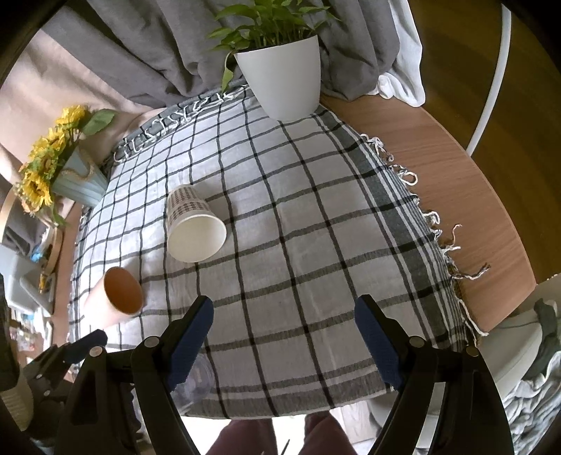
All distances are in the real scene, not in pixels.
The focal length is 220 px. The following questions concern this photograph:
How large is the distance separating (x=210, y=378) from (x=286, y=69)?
16.68 inches

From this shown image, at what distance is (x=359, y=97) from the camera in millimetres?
352

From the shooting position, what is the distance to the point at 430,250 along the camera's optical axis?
0.204m

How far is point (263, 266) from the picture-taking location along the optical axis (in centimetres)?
24.4

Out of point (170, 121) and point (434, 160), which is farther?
point (170, 121)

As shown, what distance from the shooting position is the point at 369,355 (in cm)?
18.1

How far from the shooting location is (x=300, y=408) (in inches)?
6.73

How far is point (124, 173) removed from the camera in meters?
0.434

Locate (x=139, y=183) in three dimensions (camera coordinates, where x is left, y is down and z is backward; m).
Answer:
(0.315, -0.124, -0.385)

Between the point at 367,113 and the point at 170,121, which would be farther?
the point at 170,121

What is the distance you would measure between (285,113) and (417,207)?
0.873ft

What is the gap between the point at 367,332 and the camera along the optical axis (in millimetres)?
92

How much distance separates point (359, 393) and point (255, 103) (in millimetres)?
531

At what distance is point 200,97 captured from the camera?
40.9 centimetres

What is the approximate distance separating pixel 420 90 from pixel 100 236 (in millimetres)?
739

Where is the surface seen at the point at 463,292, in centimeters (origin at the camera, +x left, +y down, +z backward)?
(-20.5, 5.8, -17.6)

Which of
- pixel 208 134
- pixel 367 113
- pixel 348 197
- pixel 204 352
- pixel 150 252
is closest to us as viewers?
pixel 204 352
